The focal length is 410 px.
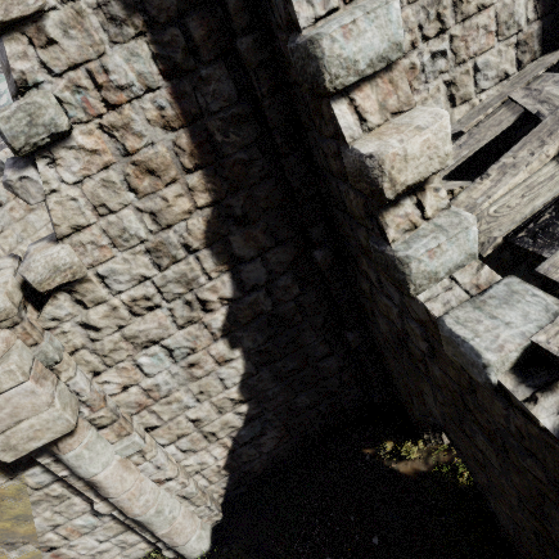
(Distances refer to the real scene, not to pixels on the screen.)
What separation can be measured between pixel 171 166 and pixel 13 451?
4.05m

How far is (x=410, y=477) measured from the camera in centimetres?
679

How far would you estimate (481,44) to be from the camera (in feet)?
18.7

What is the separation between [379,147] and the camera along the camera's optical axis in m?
3.60

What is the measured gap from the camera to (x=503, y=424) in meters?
3.60

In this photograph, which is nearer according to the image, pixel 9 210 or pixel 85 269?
pixel 85 269

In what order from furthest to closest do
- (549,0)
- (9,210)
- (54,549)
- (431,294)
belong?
(9,210) > (54,549) > (549,0) > (431,294)

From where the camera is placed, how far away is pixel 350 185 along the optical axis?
432cm

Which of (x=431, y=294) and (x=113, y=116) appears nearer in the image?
(x=431, y=294)

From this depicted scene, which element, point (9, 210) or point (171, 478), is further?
point (9, 210)

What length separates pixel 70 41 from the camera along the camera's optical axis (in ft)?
14.0

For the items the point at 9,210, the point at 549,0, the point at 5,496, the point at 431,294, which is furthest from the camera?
the point at 9,210

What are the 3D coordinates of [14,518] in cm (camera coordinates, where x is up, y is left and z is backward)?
(-394, 434, -642)

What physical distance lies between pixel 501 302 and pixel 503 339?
446 mm

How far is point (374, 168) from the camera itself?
142 inches

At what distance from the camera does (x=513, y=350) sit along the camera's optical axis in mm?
3206

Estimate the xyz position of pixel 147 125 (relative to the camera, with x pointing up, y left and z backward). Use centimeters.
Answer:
(171, 149, -478)

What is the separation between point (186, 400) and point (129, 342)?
4.75ft

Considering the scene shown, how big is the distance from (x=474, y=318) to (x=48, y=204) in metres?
4.64

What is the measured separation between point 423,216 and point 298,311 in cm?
288

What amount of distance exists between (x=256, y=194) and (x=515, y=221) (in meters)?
3.03

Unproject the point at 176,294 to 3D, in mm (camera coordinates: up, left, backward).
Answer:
(-242, 1432, -5715)

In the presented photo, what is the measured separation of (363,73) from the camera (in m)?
3.72
